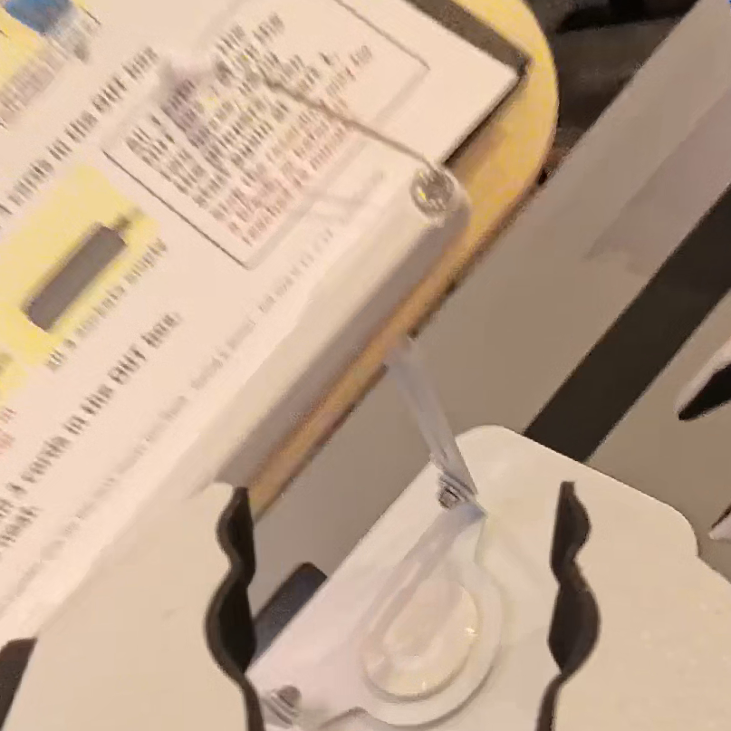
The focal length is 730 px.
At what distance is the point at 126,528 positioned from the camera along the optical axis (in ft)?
0.620

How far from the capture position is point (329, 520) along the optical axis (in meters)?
0.434

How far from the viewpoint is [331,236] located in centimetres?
22.7

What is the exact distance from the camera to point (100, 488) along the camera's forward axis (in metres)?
0.207

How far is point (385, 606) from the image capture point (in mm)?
345

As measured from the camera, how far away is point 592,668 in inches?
3.04

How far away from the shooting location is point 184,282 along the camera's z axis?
0.227 m
